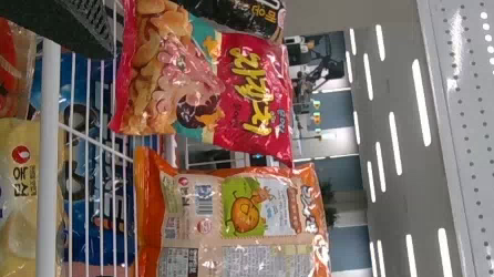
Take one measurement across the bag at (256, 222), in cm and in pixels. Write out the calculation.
Physical span ≈ 21.7 cm
Edge pixels: (139, 230), (324, 218)
Span in the image = √((324 - 139)² + (230 - 218)²) = 185 px
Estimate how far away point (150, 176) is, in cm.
44.8
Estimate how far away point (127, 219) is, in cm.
51.9
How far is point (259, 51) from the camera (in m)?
0.560
